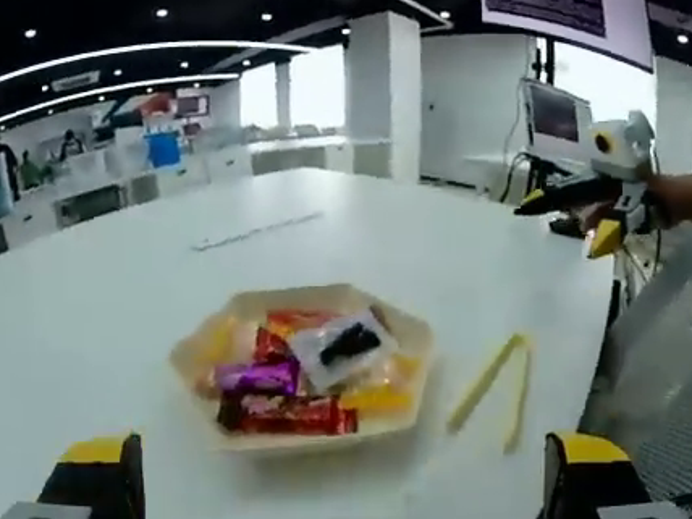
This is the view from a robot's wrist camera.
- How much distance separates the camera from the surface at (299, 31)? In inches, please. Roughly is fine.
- 183 inches
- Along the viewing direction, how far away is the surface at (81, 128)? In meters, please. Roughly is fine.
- 4.74 meters
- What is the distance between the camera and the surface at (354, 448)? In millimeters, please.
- 202 millimeters
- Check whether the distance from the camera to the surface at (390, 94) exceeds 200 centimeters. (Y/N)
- Y
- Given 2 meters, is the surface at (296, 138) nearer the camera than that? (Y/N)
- N
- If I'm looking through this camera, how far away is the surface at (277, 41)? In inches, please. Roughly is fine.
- 193 inches
